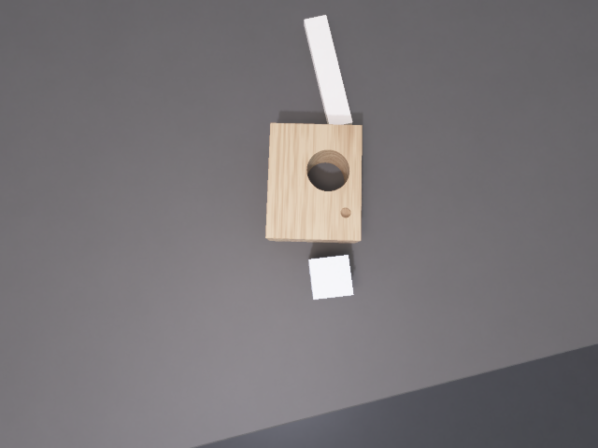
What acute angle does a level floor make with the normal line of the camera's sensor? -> 83°
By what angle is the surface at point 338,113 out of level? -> 0°
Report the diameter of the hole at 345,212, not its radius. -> 0.4 inches
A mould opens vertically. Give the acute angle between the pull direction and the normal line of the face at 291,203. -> 0°
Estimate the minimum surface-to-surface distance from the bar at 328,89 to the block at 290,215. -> 0.4 inches
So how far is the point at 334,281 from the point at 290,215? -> 3.0 inches
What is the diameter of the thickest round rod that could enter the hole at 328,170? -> 1.7 inches
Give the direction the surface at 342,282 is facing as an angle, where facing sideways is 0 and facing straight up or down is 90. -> 90°
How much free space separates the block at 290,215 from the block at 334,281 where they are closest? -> 0.5 inches
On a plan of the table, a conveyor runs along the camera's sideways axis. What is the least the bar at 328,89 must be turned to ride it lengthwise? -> 78°
